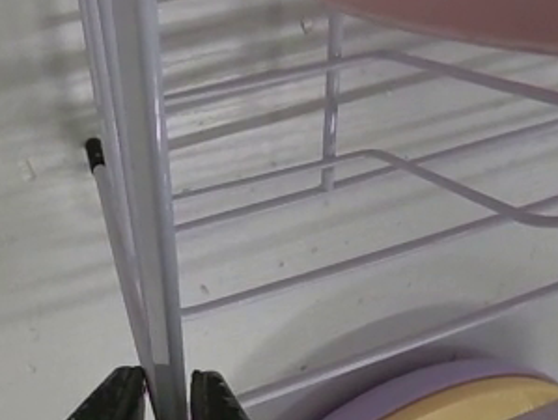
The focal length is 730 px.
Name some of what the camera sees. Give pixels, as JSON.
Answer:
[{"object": "dish rack", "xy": [133, 126]}]

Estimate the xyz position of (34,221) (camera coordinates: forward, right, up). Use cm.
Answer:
(20.8, -7.1, -0.3)

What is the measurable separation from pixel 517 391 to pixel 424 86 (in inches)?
5.84

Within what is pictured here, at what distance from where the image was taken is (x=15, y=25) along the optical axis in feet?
0.58

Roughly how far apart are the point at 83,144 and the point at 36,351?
7.7 cm

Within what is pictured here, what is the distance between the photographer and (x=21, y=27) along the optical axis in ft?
0.59

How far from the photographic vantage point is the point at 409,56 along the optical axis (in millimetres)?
237

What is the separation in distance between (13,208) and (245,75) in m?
0.08

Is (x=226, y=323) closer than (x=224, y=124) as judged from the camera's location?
No

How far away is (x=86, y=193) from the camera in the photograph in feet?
0.69

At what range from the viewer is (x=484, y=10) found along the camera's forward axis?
82 mm

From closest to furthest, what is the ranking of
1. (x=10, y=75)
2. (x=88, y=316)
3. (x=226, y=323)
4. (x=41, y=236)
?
1. (x=10, y=75)
2. (x=41, y=236)
3. (x=88, y=316)
4. (x=226, y=323)

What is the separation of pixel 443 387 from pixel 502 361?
0.162ft

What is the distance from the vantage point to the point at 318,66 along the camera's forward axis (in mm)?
226

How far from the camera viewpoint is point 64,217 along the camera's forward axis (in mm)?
212

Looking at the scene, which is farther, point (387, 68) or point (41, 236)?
point (387, 68)

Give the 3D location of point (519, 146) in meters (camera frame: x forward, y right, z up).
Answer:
(0.290, 0.089, 0.023)

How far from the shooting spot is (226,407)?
11.4 centimetres
